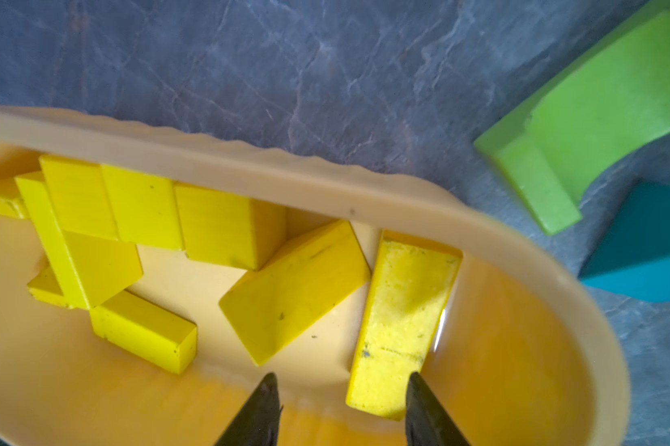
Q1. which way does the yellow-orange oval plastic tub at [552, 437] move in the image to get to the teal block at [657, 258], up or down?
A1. up

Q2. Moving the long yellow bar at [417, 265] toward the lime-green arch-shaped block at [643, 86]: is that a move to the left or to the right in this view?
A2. right

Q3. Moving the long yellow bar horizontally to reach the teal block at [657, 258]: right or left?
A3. right

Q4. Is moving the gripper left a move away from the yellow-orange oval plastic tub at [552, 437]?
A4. yes

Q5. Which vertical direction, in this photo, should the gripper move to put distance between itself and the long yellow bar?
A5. down

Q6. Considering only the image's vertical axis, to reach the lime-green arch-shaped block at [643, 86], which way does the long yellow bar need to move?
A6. up

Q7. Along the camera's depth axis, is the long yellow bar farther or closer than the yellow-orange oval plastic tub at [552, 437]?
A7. farther

